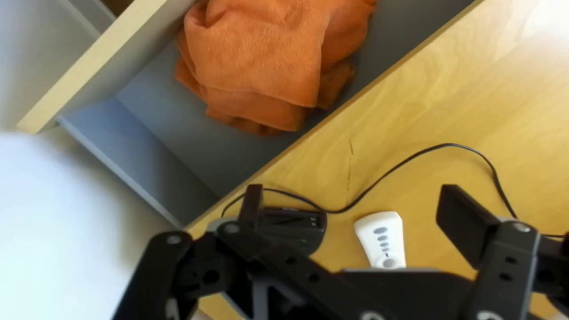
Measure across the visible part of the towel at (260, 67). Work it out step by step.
Real span ~ 32.0 cm
Opposite edges: (175, 67), (352, 67)
Apparent span = 352 - 175 = 177 px
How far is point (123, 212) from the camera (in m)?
0.581
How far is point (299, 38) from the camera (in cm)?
49.2
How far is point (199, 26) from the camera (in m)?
0.491
